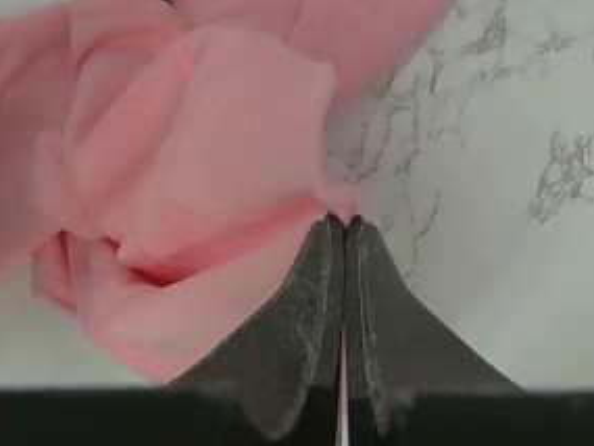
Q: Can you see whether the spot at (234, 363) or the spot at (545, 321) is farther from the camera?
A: spot at (545, 321)
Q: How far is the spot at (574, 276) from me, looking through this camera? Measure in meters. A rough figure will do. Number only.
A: 0.40
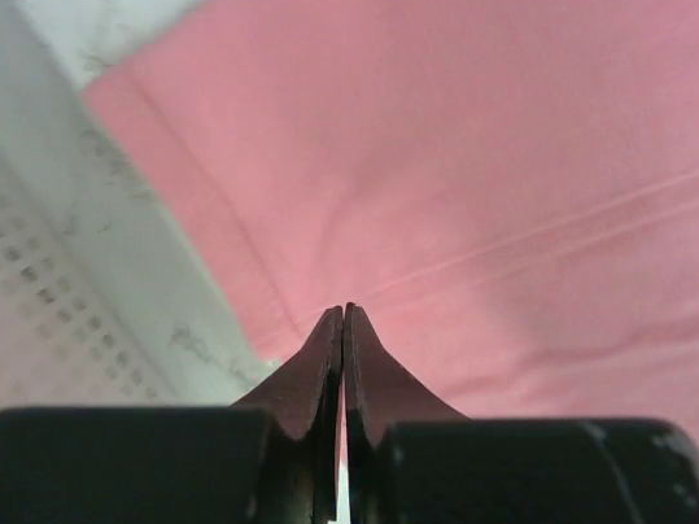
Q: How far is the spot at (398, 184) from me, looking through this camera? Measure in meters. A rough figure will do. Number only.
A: 0.19
